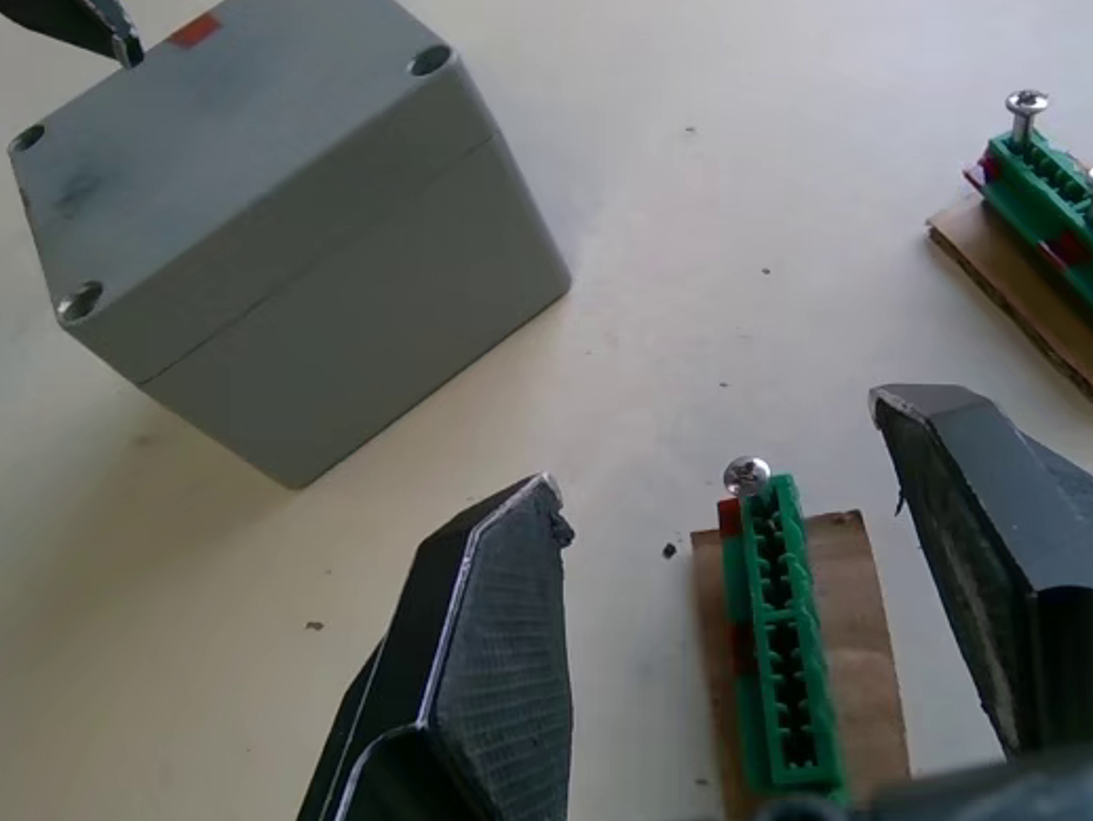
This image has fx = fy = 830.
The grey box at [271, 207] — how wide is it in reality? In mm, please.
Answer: 77 mm
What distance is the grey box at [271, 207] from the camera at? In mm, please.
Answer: 135 mm
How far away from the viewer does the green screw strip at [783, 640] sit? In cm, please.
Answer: 11.6 cm
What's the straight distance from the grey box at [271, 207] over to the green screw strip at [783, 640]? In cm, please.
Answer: 10.6 cm
